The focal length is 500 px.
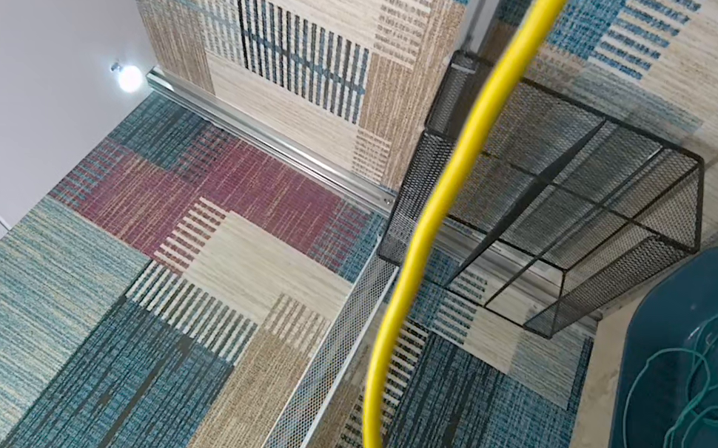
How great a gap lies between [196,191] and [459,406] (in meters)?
0.58

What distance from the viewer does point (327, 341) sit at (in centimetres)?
78.7

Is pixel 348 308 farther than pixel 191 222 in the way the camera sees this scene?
No

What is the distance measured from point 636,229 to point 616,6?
31.2 centimetres

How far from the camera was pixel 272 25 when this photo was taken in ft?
2.44

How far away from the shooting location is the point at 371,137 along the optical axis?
838 millimetres

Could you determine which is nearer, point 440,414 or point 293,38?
point 293,38

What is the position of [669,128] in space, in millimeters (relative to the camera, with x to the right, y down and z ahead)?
(363, -106, 572)

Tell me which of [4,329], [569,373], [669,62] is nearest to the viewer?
[669,62]

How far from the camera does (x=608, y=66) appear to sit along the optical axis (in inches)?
21.85

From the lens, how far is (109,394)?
757 mm

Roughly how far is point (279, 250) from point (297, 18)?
1.229ft

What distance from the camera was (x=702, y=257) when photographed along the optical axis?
1.619 ft

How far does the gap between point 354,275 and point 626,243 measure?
17.27 inches

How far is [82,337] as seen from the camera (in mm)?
786

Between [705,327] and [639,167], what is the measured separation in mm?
182

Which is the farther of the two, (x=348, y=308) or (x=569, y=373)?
(x=569, y=373)

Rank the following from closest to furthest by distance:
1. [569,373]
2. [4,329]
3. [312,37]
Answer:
[312,37] < [4,329] < [569,373]

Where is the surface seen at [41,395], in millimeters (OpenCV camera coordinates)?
(-459, 232, 743)

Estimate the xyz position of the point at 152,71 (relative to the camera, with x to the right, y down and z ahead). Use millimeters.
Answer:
(-412, -288, 1005)

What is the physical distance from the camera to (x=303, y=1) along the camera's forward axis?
0.68 metres

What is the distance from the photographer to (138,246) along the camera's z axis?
2.829ft

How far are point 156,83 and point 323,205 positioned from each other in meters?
0.41
